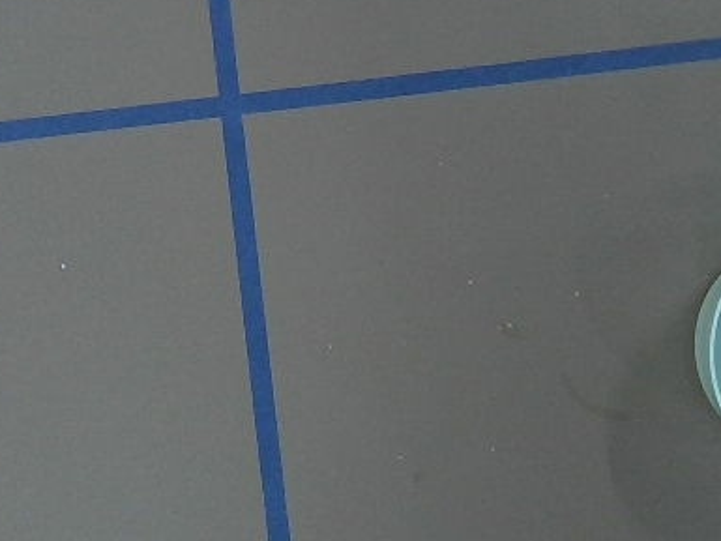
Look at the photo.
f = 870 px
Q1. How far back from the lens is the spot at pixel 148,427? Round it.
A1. 41 cm

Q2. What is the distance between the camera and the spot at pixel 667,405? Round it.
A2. 41 cm

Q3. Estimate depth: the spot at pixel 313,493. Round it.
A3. 41 cm

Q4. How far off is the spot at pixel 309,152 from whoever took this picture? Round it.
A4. 41 cm

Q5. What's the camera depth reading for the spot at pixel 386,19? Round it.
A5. 41 cm

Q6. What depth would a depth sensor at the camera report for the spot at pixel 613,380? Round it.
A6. 41 cm

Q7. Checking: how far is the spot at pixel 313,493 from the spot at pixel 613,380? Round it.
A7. 15 cm

